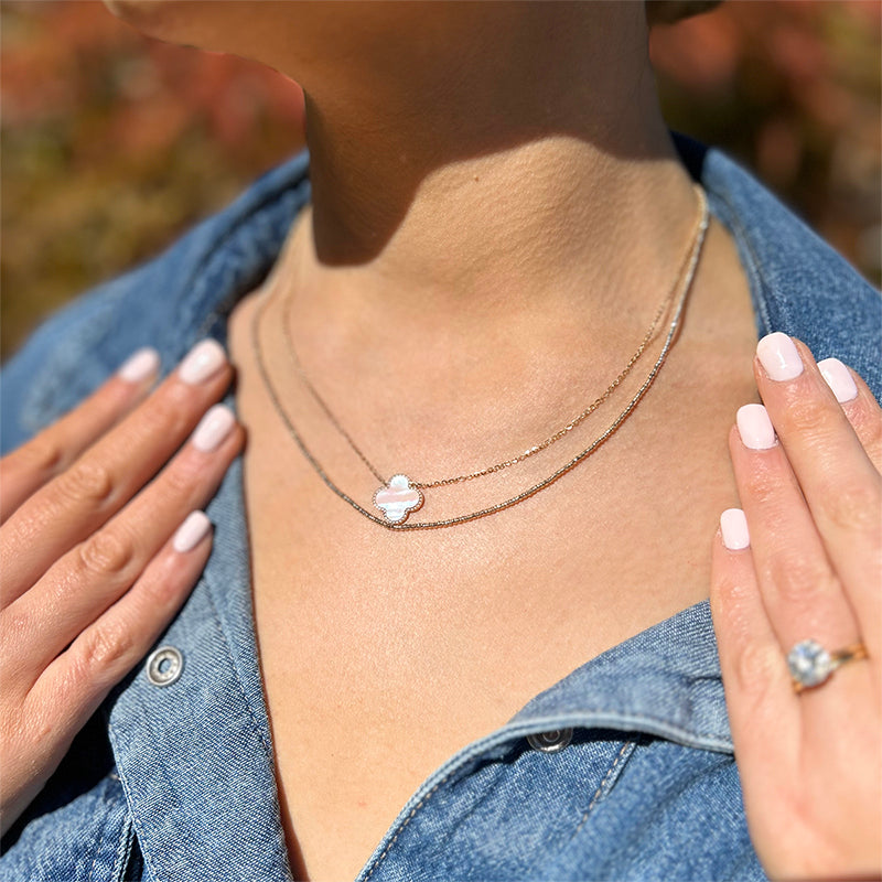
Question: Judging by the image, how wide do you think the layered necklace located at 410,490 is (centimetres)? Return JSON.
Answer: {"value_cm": 10.8}

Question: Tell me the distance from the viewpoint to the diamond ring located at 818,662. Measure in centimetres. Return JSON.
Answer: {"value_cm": 31.6}

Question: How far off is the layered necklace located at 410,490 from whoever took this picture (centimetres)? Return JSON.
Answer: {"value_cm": 40.1}

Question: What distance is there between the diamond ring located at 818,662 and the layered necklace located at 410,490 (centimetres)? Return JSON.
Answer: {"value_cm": 13.2}

